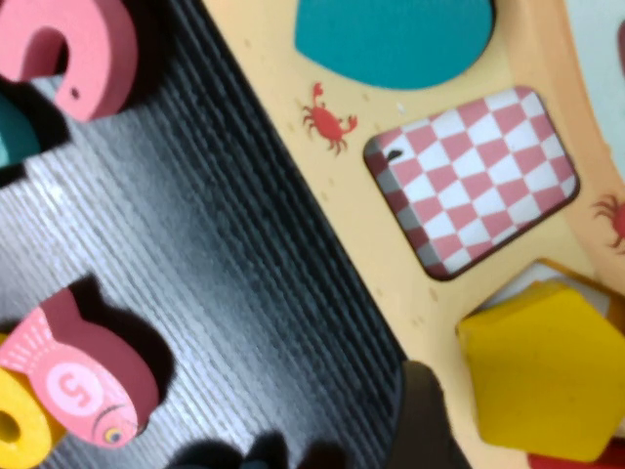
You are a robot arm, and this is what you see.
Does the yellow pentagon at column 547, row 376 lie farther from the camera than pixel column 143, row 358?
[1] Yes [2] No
2

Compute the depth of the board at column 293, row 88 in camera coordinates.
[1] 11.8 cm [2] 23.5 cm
1

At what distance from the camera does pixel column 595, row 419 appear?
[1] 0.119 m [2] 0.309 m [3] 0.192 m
1

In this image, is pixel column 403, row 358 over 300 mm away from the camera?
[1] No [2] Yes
1

